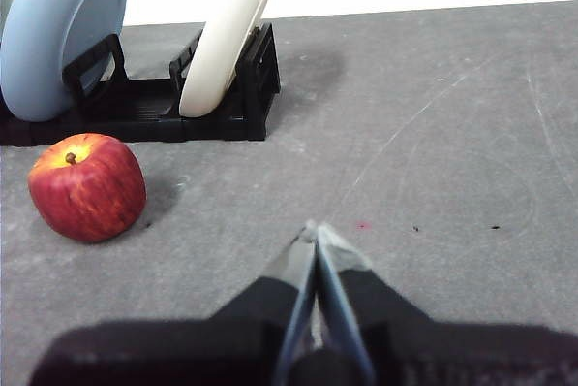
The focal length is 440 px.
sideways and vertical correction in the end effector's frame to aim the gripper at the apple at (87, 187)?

left 147 mm, down 50 mm

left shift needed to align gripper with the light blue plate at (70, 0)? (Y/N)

Y

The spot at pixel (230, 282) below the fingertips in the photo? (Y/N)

Y

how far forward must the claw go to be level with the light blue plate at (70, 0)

roughly 274 mm

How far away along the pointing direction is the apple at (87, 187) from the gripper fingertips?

roughly 139 mm

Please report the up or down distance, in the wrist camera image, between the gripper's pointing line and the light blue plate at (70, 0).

up 58 mm

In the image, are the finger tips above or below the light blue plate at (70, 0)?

below

